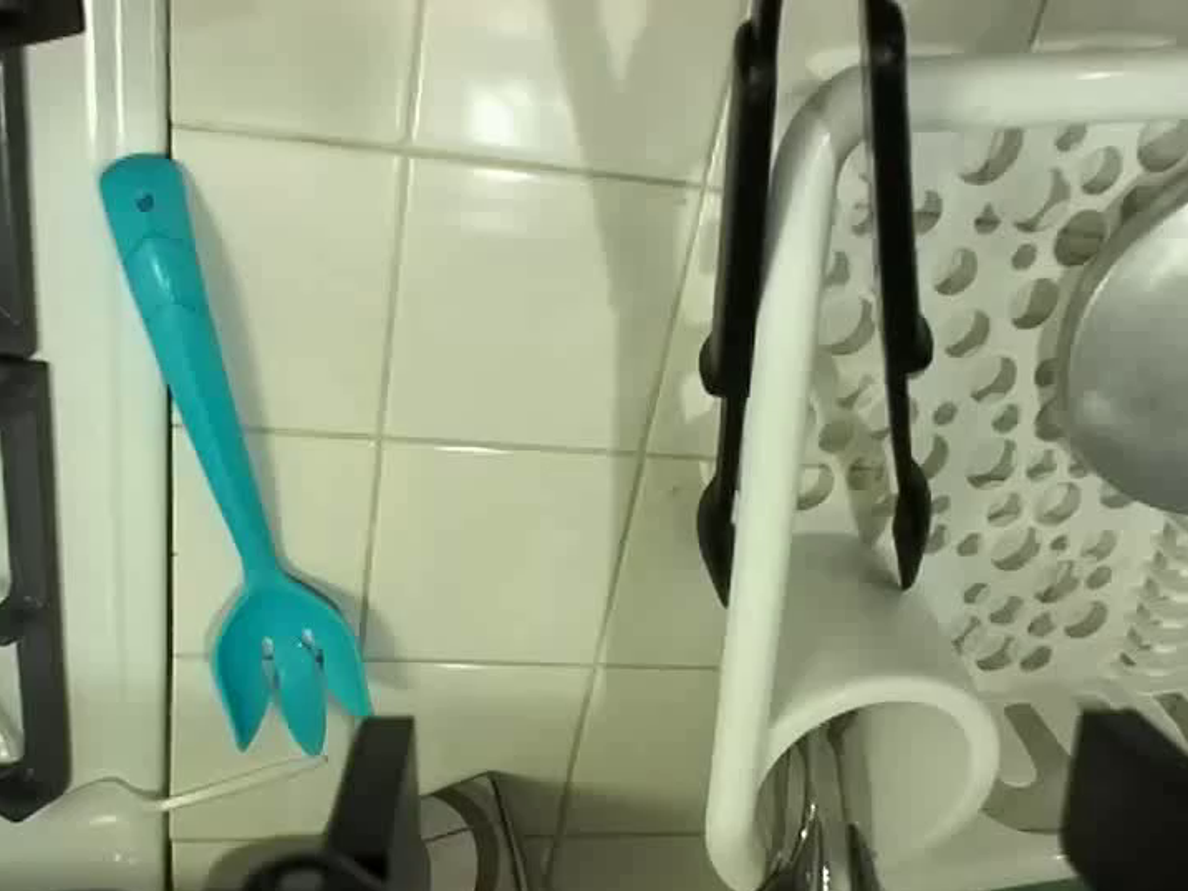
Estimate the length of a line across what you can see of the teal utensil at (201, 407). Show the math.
Real size ≈ 26.3 cm
Endpoints: (119, 161), (316, 752)
Size in pixels = sqrt((316 - 119)^2 + (752 - 161)^2) = 623 px
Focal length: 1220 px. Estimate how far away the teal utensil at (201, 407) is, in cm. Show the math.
Distance from the camera = focal length * real size / size in pixels = 1220 * 26.3 / 623 = 51.5 cm
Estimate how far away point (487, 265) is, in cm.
46.4
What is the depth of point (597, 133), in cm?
44.3
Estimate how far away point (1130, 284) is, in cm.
47.3
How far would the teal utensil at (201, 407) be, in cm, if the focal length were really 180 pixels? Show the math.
Distance from the camera = focal length * real size / size in pixels = 180 * 26.3 / 623 = 7.6 cm
